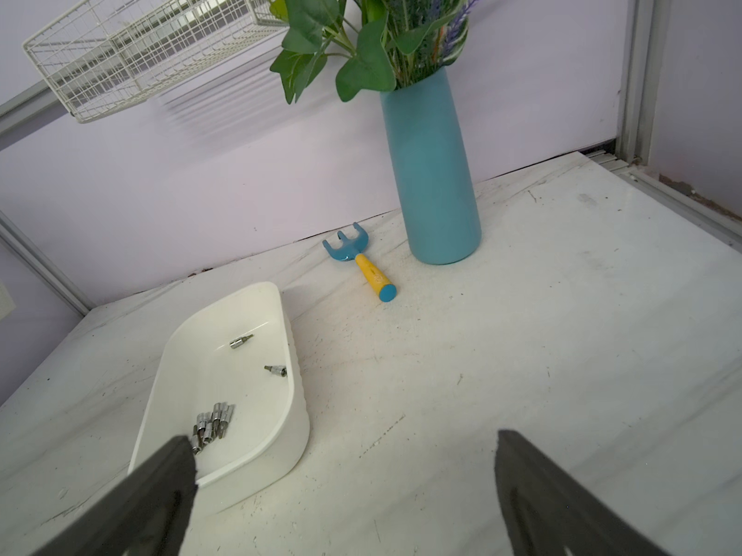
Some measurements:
(1) teleop check: sideways distance from claw to the yellow handle at (385, 290) (metres)? Digits only. Positive means right.
Solution: 0.054
(2) With respect to the gripper, is the plain white plastic storage box at (209, 373) located on the left or on the right?
Solution: left
(3) fingertips to the plain white plastic storage box at (209, 373), forward component along the tool axis only (metres)? Digits only.
Solution: 0.267
